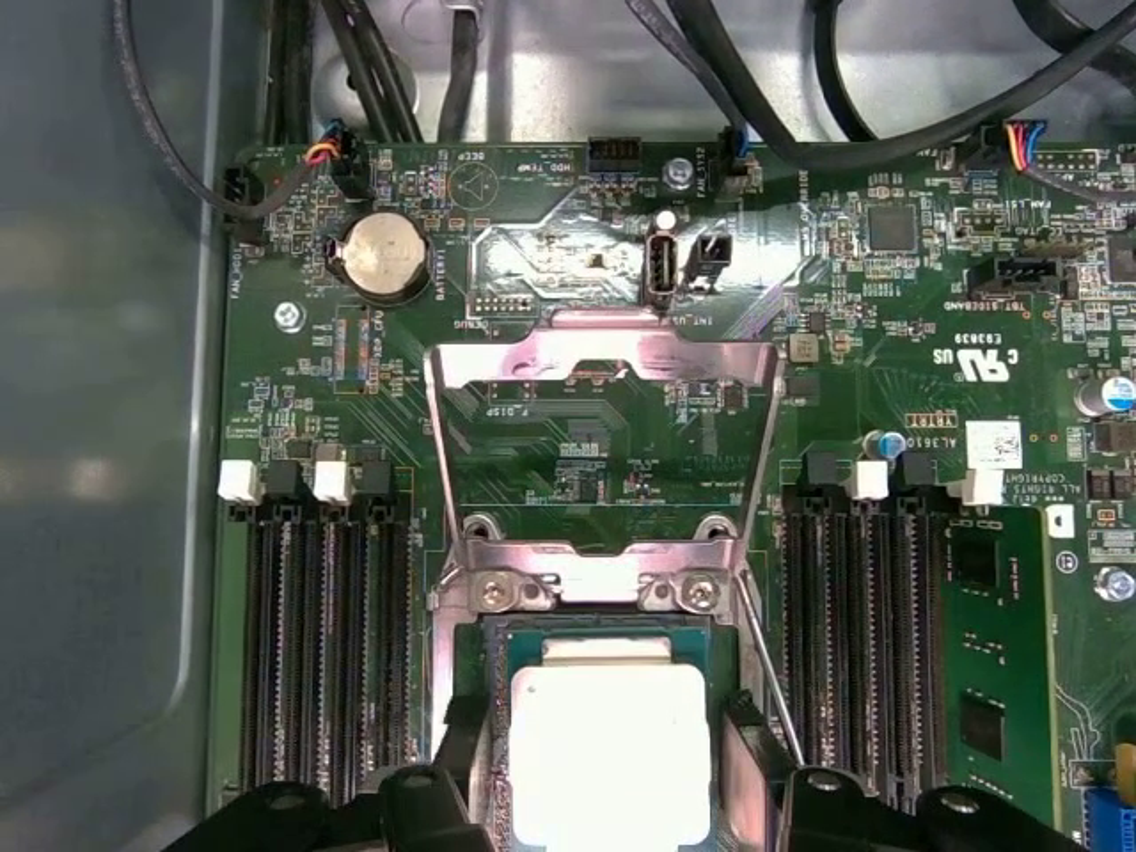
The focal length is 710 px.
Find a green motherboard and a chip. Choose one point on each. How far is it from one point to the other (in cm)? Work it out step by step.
Green motherboard: at (941, 300), depth ≈ 16.9 cm
Chip: at (893, 231), depth ≈ 17.1 cm
Difference across the image ≈ 2.0 cm
Depth difference = 17.1 - 16.9 = 0.2 cm
Distance = √(difference across the image² + depth difference²) = √(2.0² + 0.2²) = 2.0 cm
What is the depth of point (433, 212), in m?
0.173
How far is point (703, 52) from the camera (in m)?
0.131
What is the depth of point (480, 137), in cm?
19.0
